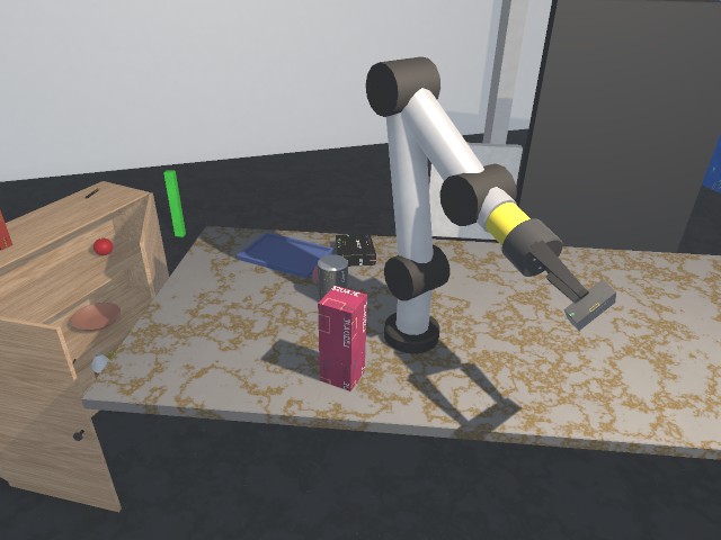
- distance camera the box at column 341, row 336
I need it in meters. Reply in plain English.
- The box at column 341, row 336 has a depth from the camera of 1.04 meters.
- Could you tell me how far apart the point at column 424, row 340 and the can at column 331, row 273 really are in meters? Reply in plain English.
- The estimated distance from the can at column 331, row 273 to the point at column 424, row 340 is 0.27 meters.
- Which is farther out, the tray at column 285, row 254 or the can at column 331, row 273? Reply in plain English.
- Between the tray at column 285, row 254 and the can at column 331, row 273, the one lying at greater depth is the tray.
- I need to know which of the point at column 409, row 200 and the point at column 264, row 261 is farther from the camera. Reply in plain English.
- Between the point at column 264, row 261 and the point at column 409, row 200, the one that lies farther from the camera is the point at column 264, row 261.
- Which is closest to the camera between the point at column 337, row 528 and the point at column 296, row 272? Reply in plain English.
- When the point at column 337, row 528 and the point at column 296, row 272 are compared by distance to the camera, the closer is the point at column 296, row 272.
